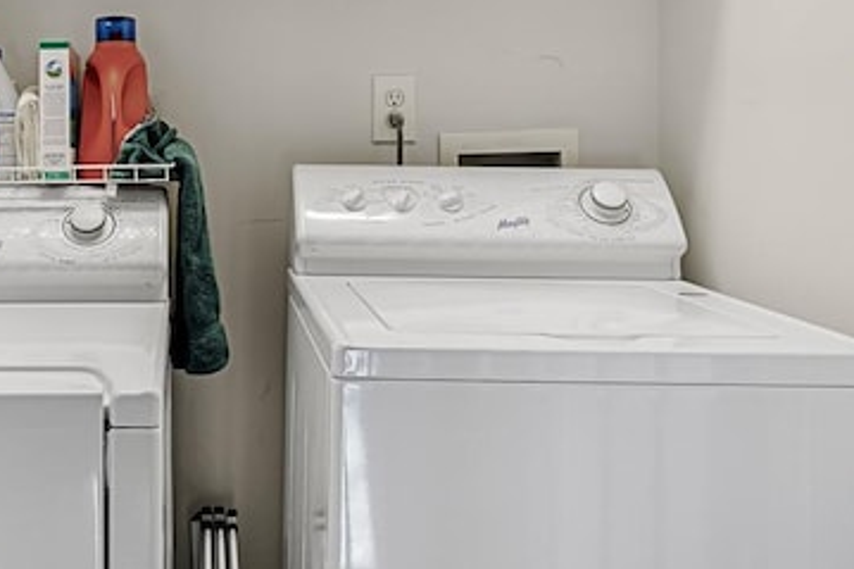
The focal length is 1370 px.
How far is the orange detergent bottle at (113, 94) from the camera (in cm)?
238.7
